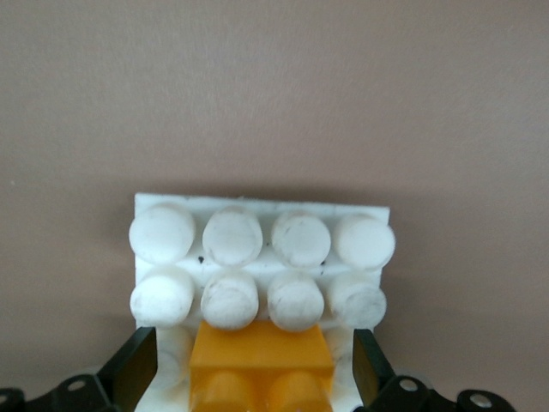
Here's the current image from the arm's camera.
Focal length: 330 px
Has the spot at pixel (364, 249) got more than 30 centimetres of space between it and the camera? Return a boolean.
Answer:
False
